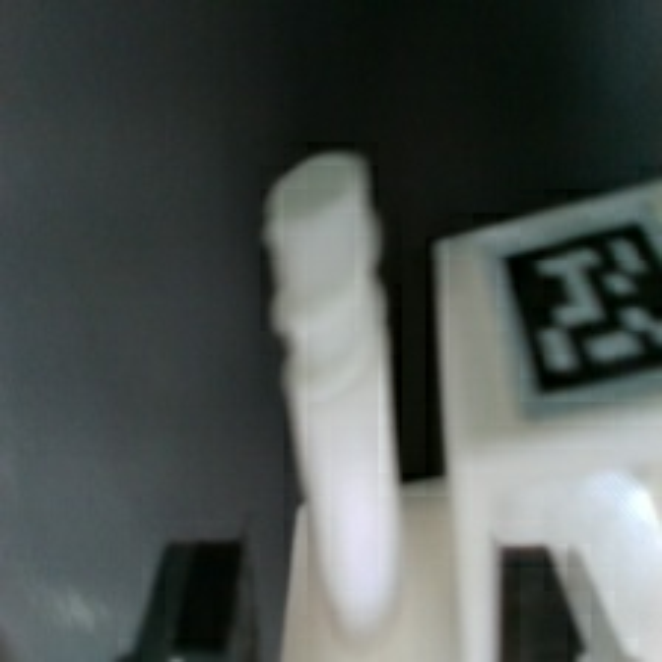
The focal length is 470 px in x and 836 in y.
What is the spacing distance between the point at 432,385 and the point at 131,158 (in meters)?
0.059

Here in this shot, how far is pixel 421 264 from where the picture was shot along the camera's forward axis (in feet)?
0.272

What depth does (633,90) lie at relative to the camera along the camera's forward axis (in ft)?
0.235

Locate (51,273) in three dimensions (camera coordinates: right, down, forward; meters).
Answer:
(-0.053, -0.005, 0.087)

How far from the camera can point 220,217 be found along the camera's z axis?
0.082 m

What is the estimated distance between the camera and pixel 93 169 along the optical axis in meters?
0.081

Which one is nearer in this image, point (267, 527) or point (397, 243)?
point (397, 243)

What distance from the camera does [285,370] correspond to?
0.091 meters

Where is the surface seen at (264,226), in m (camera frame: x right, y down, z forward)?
(-0.012, -0.010, 0.082)

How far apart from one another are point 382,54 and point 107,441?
7.2 centimetres

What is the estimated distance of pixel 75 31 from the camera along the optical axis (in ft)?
0.242

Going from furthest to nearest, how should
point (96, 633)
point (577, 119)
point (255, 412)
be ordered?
point (96, 633) > point (255, 412) > point (577, 119)

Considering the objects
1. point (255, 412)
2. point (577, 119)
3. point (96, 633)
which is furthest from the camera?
point (96, 633)

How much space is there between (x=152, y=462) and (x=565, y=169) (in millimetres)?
86

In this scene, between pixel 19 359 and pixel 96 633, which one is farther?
pixel 96 633

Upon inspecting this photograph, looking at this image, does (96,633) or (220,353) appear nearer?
(220,353)

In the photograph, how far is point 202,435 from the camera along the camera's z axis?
9.6 centimetres

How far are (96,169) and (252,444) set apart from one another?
41mm

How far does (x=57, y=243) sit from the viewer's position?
0.085m

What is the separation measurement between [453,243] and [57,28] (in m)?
0.067

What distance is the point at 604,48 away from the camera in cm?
7.0

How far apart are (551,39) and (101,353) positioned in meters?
0.085

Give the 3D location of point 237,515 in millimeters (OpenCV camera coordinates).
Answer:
(-22, 24, 103)
